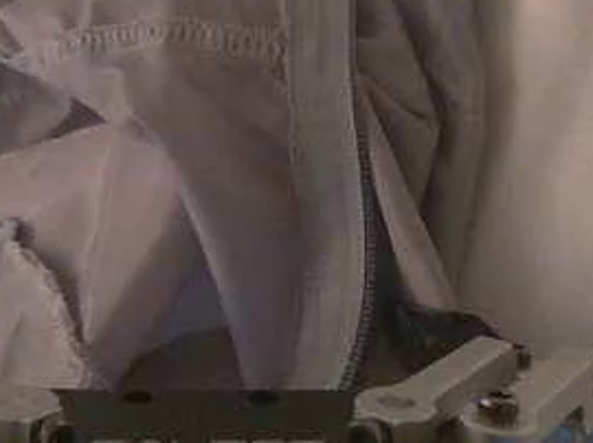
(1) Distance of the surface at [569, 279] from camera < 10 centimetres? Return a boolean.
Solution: false
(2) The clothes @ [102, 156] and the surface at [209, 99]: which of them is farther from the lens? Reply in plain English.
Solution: That's the clothes @ [102, 156].
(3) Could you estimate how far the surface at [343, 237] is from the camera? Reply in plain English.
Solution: The depth is 22.5 centimetres.
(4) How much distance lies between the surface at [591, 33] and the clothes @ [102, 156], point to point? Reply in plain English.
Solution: About 14.4 centimetres.
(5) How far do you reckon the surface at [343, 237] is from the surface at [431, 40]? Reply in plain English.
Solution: They're about 6.1 centimetres apart.
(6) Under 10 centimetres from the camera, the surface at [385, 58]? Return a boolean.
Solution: false
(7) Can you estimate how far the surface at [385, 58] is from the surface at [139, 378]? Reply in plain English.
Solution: Roughly 11.4 centimetres.
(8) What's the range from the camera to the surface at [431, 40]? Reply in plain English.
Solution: It's roughly 24.1 centimetres from the lens.
